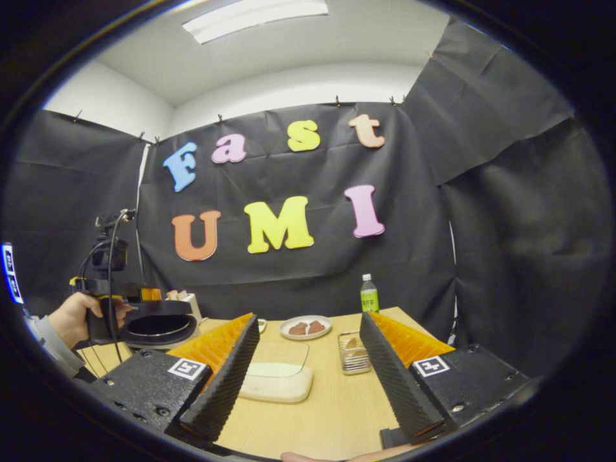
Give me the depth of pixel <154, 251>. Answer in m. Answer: About 0.967 m.
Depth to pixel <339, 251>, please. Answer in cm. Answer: Pixel <339, 251> sits about 101.5 cm away.
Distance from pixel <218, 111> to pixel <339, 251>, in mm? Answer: 1812 mm or so.
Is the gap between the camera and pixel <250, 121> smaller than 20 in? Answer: Nope.
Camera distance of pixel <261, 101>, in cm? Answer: 139.0 cm from the camera.
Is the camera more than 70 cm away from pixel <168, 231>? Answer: Yep.
